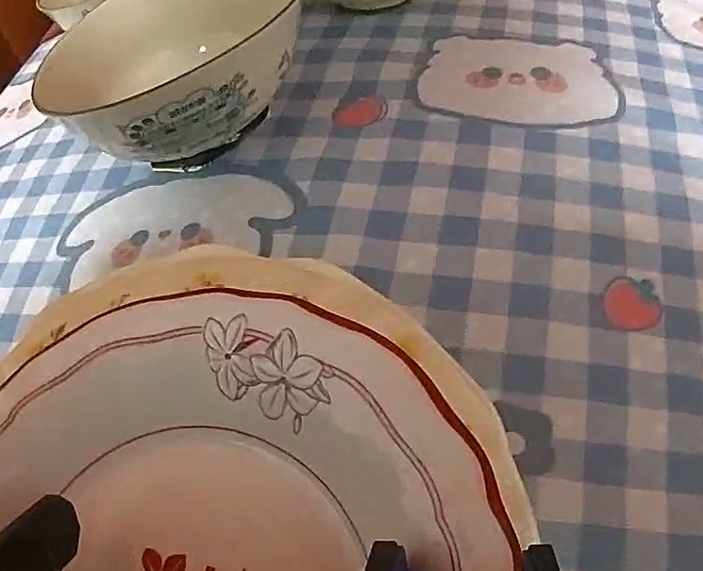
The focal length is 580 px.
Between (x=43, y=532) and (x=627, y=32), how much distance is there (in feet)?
1.187

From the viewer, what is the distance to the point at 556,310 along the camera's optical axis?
202 mm

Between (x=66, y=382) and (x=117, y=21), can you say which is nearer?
(x=66, y=382)

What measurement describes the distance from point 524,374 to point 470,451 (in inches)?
3.45

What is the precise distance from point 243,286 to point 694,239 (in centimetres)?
17.9

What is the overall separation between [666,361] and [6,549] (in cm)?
21.2

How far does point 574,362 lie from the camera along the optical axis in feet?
0.624

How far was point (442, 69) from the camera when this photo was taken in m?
0.288

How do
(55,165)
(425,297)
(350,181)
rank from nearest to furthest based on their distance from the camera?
(425,297) < (350,181) < (55,165)

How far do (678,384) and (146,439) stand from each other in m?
0.175

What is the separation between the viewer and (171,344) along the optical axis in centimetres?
15.0

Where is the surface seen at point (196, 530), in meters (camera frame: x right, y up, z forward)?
(-0.042, -0.060, 0.136)

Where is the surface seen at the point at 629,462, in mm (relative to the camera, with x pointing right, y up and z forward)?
(91, -56, 168)

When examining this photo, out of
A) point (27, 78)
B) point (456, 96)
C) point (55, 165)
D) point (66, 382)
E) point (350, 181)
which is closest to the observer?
point (66, 382)

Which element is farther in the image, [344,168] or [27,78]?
[27,78]

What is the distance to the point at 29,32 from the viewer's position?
46.2 centimetres

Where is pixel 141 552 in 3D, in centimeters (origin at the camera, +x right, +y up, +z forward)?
(-5.9, -6.7, 13.7)

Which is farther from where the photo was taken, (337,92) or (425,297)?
(337,92)

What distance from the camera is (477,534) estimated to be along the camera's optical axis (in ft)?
0.337

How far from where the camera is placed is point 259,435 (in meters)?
0.142

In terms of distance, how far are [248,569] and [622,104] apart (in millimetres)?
261

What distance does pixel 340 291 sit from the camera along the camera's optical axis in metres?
0.143

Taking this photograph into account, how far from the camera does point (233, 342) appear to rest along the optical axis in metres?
0.147
